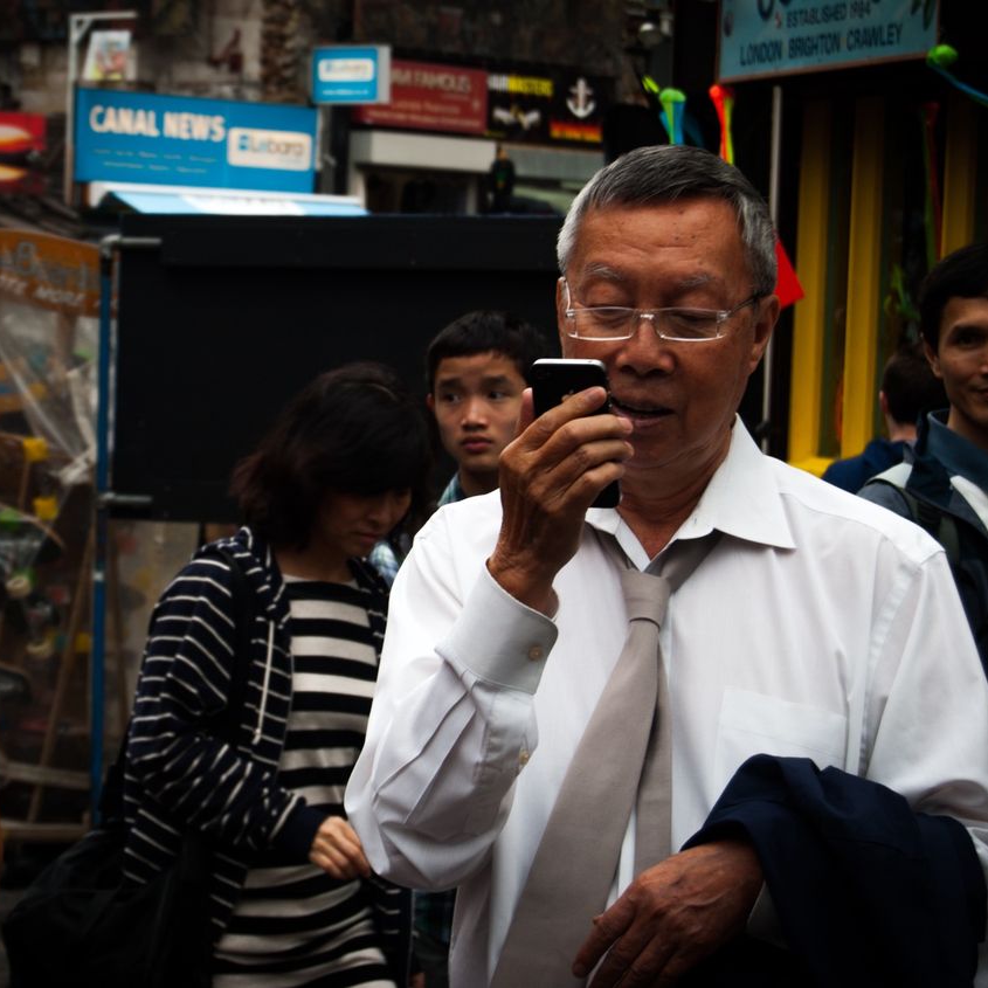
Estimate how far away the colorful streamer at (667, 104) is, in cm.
746.9
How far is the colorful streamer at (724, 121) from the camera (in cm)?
730.1
